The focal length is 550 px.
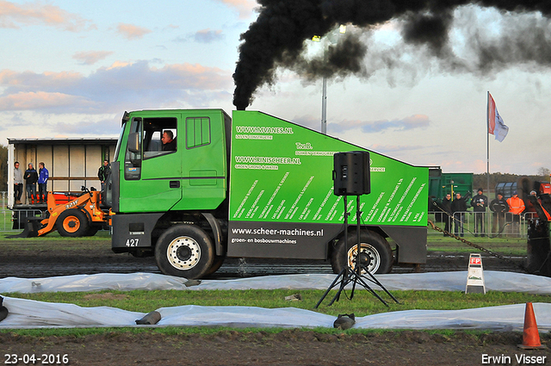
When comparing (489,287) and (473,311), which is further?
(489,287)

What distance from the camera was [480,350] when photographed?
5.29 metres

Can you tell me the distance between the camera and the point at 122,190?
1028 centimetres

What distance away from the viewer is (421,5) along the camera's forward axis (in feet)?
51.8

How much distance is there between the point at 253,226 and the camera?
10.1 meters

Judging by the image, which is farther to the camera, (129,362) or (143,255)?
(143,255)

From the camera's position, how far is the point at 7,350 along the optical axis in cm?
518

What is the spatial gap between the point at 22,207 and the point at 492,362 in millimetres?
20556

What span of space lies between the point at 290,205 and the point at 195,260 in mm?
2027

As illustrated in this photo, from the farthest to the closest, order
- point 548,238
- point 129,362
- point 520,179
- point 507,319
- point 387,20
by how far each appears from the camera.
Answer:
point 520,179
point 387,20
point 548,238
point 507,319
point 129,362

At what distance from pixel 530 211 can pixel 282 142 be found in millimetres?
14355

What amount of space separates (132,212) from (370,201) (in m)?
4.41

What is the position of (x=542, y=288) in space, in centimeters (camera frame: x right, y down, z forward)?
(418, 166, 865)

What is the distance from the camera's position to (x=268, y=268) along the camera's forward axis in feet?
41.5

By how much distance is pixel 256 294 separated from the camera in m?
8.43

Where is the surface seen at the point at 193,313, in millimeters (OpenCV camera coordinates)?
(-951, 1504, 6402)

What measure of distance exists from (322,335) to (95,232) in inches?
631

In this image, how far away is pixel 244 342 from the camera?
5.52 meters

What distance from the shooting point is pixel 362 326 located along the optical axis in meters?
6.05

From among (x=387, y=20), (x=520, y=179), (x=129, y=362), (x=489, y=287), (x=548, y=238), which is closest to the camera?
(x=129, y=362)

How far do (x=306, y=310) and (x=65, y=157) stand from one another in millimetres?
19298

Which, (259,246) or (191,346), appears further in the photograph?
(259,246)

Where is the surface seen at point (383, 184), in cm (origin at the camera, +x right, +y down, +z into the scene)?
(193, 3, 991)
